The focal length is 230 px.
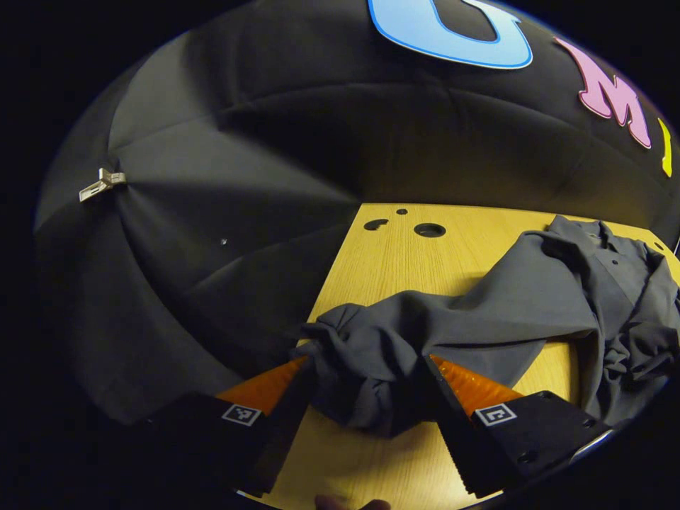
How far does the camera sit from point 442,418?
7.7cm

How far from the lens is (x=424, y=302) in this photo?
0.551 feet

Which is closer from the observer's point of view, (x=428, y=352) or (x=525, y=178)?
(x=428, y=352)

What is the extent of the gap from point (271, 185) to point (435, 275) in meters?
0.347

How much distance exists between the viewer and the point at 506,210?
1.264ft

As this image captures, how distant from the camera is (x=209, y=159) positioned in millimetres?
347

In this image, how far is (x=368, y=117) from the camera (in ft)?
1.059

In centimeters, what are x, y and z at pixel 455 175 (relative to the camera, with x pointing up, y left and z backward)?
(18.0, -22.1, -37.7)

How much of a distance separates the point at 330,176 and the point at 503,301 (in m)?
0.396

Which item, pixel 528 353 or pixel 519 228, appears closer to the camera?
pixel 528 353

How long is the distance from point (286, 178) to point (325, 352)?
1.227ft

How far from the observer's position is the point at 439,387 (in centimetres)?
9.4

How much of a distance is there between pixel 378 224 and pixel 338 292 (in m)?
0.177

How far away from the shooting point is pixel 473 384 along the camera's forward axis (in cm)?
8.7

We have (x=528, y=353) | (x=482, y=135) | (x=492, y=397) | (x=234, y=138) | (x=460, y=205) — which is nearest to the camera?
(x=492, y=397)

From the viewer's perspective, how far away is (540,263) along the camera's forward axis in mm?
160

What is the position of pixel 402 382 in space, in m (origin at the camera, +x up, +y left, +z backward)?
(-0.100, -0.040, -0.128)

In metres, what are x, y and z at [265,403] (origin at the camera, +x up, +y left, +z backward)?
(-0.079, 0.039, -0.082)

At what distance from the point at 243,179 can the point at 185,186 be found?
12.0 cm

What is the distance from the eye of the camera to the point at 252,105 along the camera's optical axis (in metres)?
0.312

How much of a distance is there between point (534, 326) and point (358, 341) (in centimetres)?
14.6

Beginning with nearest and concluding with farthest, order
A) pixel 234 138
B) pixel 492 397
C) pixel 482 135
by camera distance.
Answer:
1. pixel 492 397
2. pixel 482 135
3. pixel 234 138

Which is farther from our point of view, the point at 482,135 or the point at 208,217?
the point at 208,217
